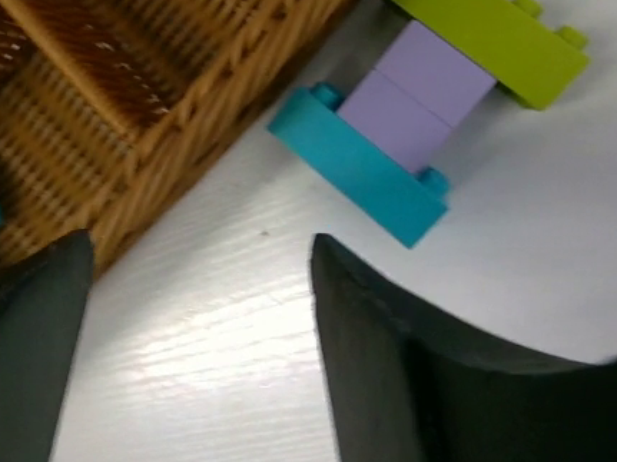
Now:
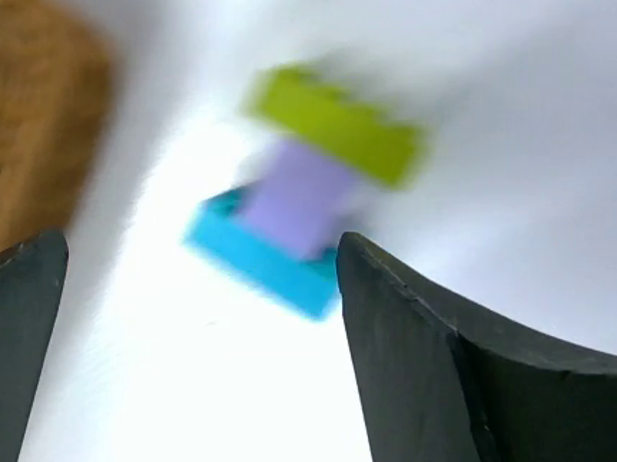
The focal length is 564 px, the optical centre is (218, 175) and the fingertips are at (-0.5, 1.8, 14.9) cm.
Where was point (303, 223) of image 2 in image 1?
[409, 130]
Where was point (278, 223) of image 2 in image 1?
[379, 126]
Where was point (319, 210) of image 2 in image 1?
[433, 118]
